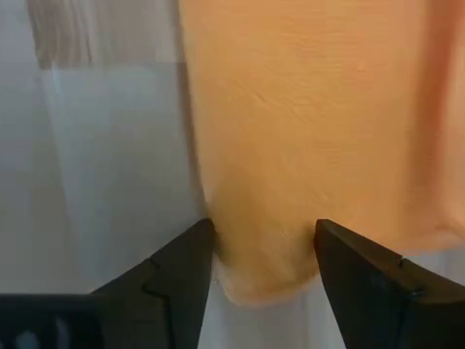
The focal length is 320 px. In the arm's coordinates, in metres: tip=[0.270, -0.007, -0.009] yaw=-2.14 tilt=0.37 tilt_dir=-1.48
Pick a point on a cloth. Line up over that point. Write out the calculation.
Cloth: at (367, 100)
Where the gripper would land: (260, 226)
Offset right in the picture ≈ 0.046 m
Offset up in the picture ≈ 0.046 m
Picture right, in the arm's axes = (cos(yaw), sin(yaw)) = (cos(-2.14), sin(-2.14)) = (-0.539, -0.842)
Picture up, in the arm's axes = (-sin(yaw), cos(yaw)) = (0.842, -0.539)
Move = offset right × picture right + offset up × picture up = 0.046 × (-0.539, -0.842) + 0.046 × (0.842, -0.539) = (0.014, -0.064) m
Goal = tip + move = (0.270, -0.007) + (0.014, -0.064) = (0.284, -0.071) m
Distance to move = √(0.014² + (-0.064)²) = 0.066 m
Already lined up (within 0.02 m)? 0.066 ≥ 0.02, so no
